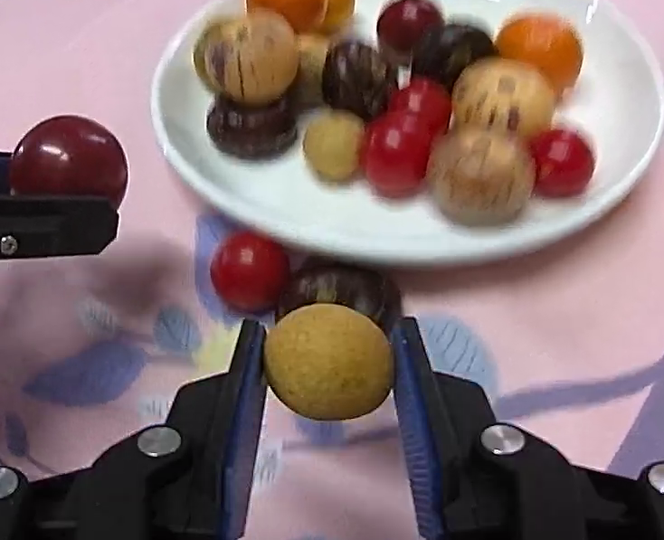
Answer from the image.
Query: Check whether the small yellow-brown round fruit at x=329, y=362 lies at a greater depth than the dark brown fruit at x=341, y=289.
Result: no
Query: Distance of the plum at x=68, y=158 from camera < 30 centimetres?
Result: yes
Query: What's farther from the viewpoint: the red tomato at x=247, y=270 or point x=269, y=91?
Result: Farther: point x=269, y=91
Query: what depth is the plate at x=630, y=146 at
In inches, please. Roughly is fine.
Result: Around 8 inches.
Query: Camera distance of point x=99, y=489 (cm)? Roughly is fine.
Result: It's about 7 centimetres away.
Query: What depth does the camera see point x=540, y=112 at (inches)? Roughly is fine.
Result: Somewhere near 9 inches.
